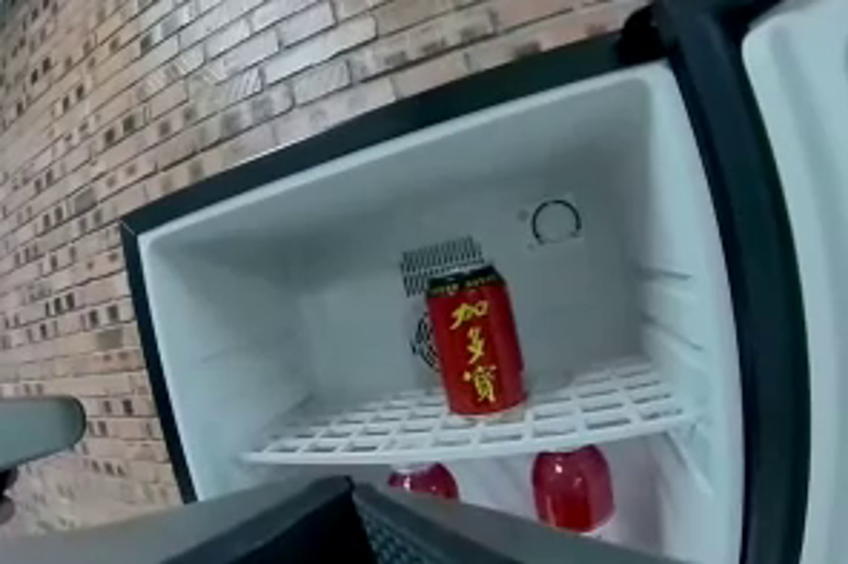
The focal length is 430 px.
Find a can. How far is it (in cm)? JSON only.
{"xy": [474, 342], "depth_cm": 30.0}
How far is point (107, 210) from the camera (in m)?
0.941
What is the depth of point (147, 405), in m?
0.943
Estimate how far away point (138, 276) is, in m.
0.328
